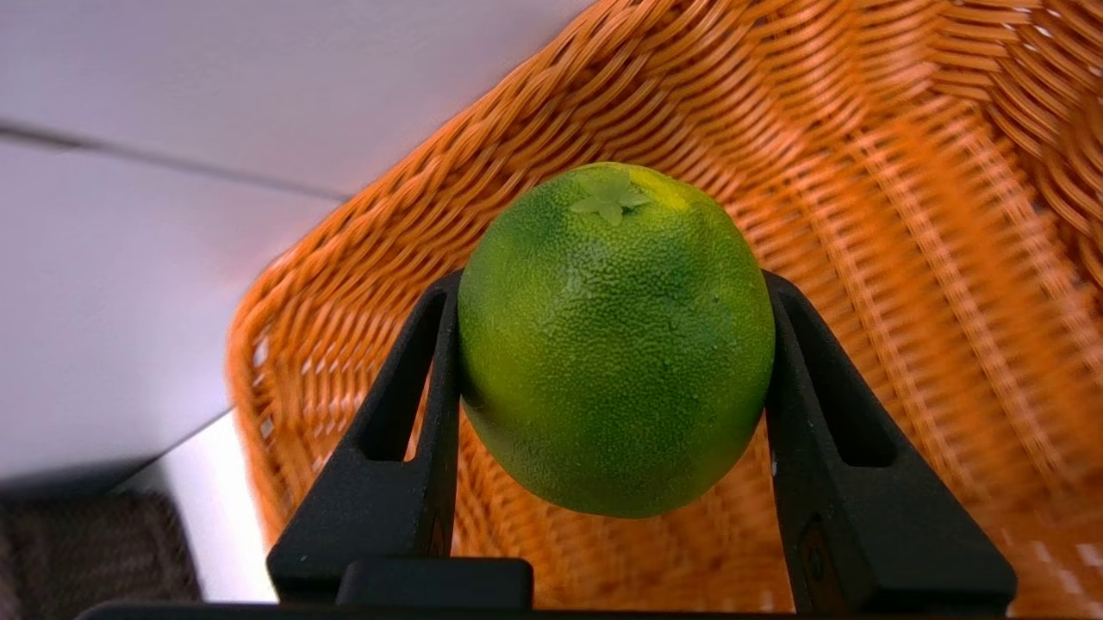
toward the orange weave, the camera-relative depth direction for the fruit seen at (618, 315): farther
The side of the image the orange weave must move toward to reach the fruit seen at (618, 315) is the left.
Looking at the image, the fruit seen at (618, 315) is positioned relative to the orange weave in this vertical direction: down.
